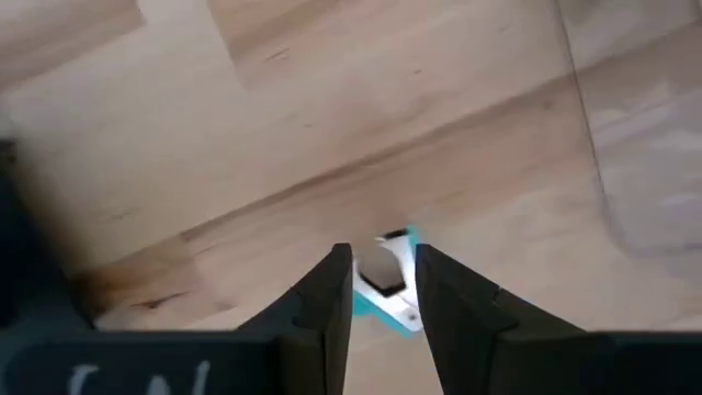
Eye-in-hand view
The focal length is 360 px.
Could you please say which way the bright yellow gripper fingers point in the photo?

The fingers are black, not yellow; they point upward

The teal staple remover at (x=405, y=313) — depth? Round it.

18 centimetres

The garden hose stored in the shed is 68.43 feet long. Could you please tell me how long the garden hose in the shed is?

68.43 feet

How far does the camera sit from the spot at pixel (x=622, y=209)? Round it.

17 centimetres

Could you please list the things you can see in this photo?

Black gripper fingers, a small teal and silver object, a clear plastic item, a wood-look surface

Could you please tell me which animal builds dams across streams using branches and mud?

The beaver

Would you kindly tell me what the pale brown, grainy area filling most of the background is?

A wood-look surface

